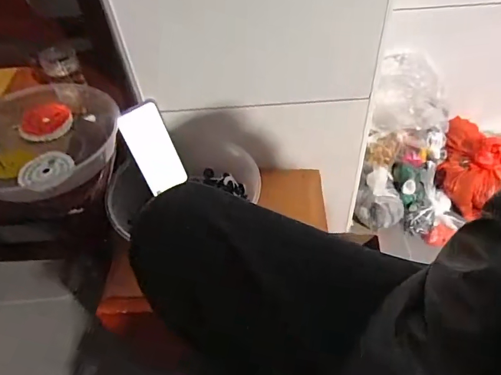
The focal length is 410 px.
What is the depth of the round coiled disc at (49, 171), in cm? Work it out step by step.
Edges: (19, 185), (72, 158)
Actual size across the line of sight ~ 8.3 cm
Apparent size = sqrt((72 - 19)**2 + (185 - 158)**2) = 59 px
Depth = focal length * actual size / apparent size = 410 * 8.3 / 59 = 57.7 cm
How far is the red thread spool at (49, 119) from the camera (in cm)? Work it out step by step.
Edges: (21, 121), (73, 121)
Actual size across the line of sight ~ 8.0 cm
Apparent size = 73 - 21 = 52 px
Depth = focal length * actual size / apparent size = 410 * 8.0 / 52 = 63.1 cm
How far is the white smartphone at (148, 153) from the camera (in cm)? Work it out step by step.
Edges: (132, 107), (172, 187)
Actual size across the line of sight ~ 15.1 cm
Apparent size = sqrt((172 - 132)**2 + (187 - 107)**2) = 89 px
Depth = focal length * actual size / apparent size = 410 * 15.1 / 89 = 69.6 cm
